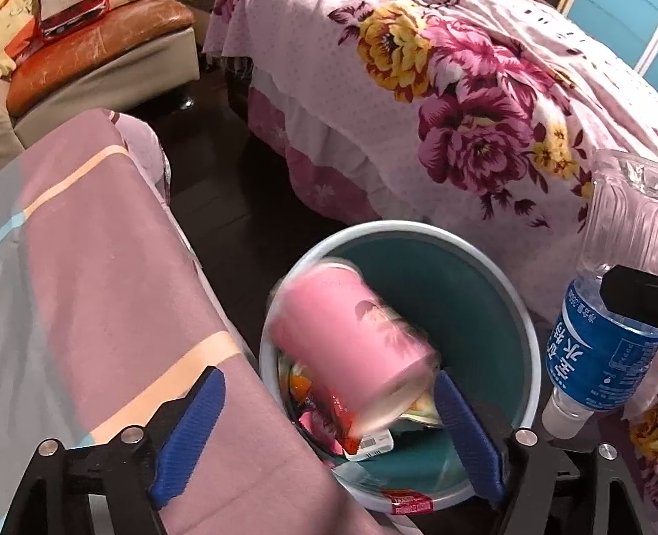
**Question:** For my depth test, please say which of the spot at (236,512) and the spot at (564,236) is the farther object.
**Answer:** the spot at (564,236)

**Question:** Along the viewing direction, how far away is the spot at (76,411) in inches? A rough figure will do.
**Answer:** 5 in

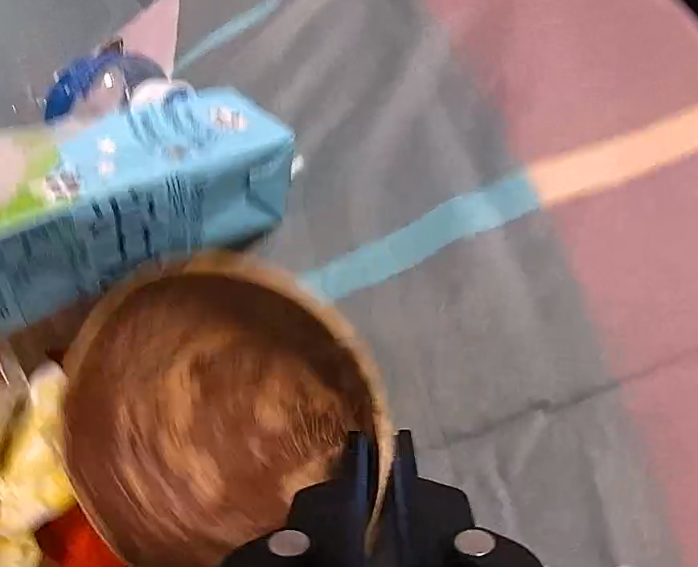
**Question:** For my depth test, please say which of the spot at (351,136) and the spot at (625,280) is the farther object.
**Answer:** the spot at (351,136)

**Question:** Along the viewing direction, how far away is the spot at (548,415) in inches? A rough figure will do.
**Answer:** 4 in

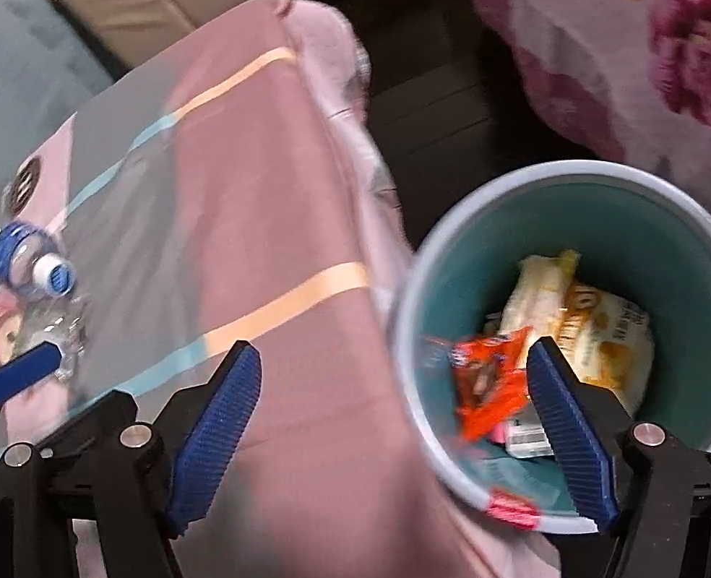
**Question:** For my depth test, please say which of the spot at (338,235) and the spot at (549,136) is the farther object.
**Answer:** the spot at (549,136)

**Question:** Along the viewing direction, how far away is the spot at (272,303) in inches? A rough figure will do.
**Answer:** 10 in

